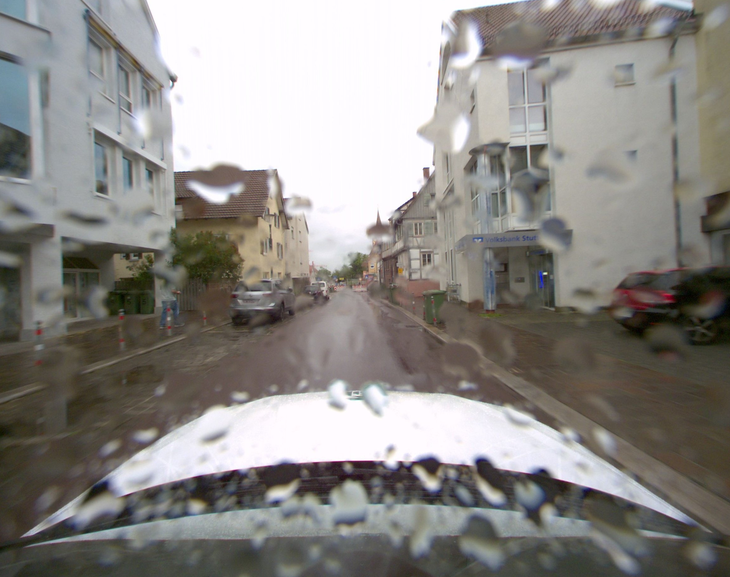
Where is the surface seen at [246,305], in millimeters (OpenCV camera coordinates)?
(-4132, 576, 10490)

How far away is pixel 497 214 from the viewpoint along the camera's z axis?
12.1 meters

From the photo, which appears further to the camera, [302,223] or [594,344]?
[302,223]

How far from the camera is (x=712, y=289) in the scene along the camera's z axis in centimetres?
615

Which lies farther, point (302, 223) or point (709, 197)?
point (302, 223)

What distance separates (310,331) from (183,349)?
324 centimetres

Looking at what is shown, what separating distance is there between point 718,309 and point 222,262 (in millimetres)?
16000

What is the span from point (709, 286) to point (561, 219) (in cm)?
537

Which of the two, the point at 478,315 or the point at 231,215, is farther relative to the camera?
the point at 231,215

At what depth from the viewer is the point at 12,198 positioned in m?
6.22

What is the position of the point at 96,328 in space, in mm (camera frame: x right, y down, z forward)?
(-8604, 1249, 9561)

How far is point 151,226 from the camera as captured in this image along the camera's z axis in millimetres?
12564

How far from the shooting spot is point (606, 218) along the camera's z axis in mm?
10691

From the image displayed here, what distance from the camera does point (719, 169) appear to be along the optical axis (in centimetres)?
981

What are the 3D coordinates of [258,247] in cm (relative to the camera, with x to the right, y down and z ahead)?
(-808, -306, 2276)

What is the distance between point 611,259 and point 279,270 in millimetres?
24219

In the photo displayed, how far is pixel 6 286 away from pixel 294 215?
28497mm

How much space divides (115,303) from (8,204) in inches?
332

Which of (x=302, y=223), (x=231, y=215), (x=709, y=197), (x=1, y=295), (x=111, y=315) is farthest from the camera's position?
(x=302, y=223)

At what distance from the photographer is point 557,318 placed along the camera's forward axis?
980 centimetres

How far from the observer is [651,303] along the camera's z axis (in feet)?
21.1

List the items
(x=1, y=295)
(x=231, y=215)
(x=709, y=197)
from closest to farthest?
(x=1, y=295) < (x=709, y=197) < (x=231, y=215)

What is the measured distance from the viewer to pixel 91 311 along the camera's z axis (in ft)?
41.1
